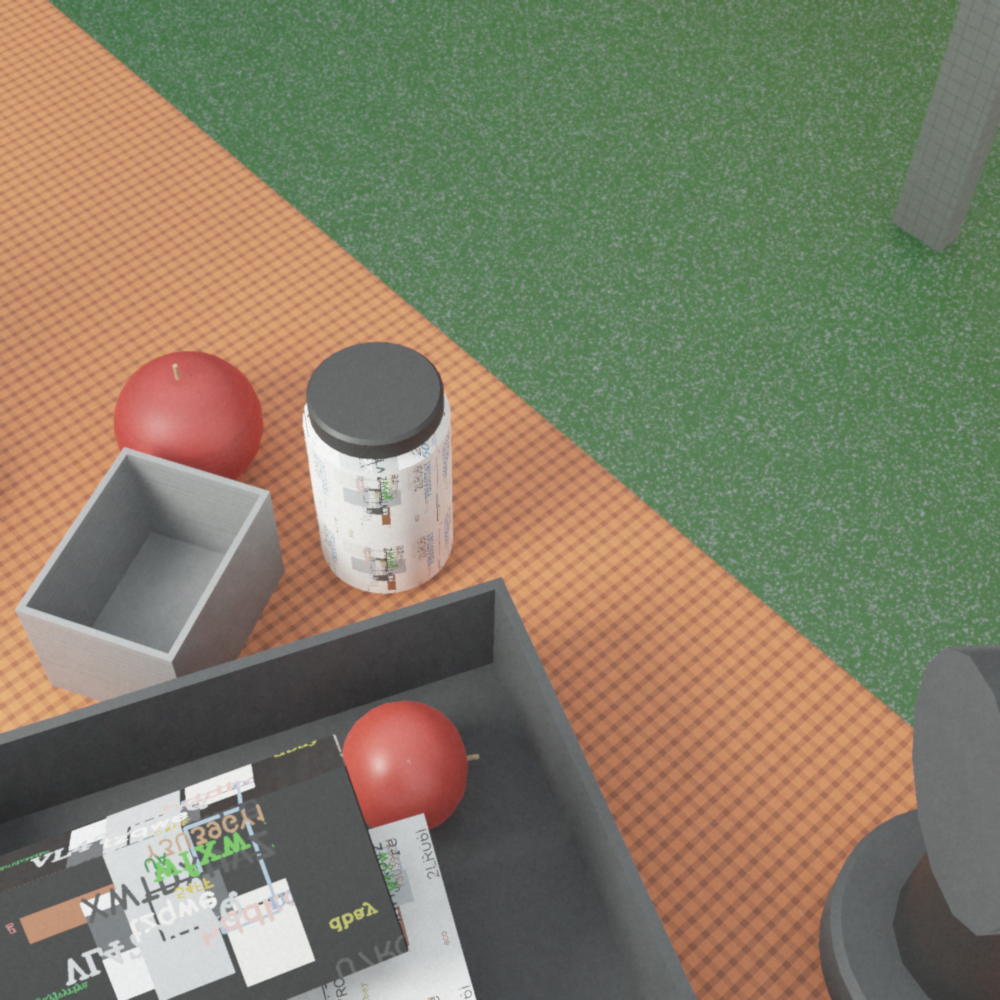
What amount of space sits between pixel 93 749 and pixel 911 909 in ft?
1.26

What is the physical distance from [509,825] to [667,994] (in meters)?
0.13

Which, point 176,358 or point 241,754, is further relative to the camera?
point 176,358

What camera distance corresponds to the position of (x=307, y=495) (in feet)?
2.69

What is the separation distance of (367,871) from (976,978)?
25.7 cm

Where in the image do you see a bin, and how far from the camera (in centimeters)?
[153,579], 78.0 centimeters

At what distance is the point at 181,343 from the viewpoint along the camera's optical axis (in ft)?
2.93

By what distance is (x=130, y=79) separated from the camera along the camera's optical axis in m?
1.05

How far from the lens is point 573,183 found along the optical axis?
2294 mm

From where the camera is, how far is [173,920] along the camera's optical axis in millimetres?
548

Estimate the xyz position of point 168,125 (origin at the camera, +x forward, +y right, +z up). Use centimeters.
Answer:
(102.3, -24.3, 27.4)

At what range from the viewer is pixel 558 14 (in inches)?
101.41

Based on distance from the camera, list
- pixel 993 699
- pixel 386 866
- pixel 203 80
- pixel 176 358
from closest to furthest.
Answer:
1. pixel 993 699
2. pixel 386 866
3. pixel 176 358
4. pixel 203 80

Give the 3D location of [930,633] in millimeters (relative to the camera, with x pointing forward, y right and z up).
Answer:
(1783, 550, -171)

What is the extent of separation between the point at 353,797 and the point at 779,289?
5.667 feet

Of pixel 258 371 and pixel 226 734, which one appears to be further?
pixel 258 371

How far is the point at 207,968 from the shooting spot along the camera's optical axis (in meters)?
0.56

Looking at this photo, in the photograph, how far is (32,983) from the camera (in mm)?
539
